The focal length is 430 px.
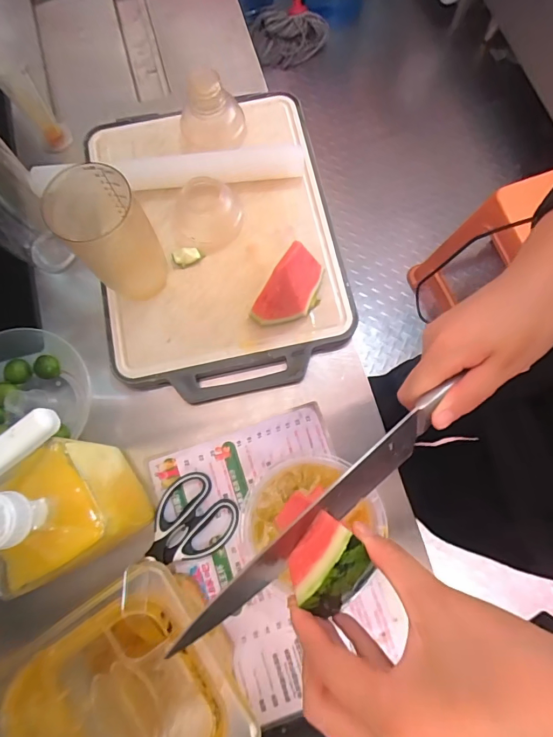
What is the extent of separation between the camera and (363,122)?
159.4 cm

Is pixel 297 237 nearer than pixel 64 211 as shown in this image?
No

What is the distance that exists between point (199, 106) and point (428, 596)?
56.4 centimetres

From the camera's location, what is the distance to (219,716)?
0.319 metres

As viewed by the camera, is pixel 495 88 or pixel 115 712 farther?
pixel 495 88

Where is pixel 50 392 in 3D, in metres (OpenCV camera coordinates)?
(-0.274, 0.029, 0.522)

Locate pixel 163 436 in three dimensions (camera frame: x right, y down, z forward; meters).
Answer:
(-0.137, 0.082, 0.521)

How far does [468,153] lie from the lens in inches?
60.44

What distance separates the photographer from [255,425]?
0.516 m

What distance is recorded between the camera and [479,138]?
5.028ft

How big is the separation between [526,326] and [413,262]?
4.011 feet

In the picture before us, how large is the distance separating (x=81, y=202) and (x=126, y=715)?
456 mm

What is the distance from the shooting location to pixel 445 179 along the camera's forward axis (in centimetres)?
153.0

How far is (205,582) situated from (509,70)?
1914mm

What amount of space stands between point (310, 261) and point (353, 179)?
1228mm

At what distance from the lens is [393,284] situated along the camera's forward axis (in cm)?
139.3

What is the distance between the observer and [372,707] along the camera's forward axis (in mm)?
183

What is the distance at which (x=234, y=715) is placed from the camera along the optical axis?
0.321 m

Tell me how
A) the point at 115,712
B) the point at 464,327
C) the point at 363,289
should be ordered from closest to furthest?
the point at 464,327 → the point at 115,712 → the point at 363,289

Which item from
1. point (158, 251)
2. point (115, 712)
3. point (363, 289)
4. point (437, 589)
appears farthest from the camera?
point (363, 289)

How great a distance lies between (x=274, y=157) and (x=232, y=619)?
548mm

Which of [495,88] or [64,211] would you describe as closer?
[64,211]

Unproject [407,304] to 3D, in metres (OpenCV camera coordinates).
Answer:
(0.418, -0.204, 1.372)
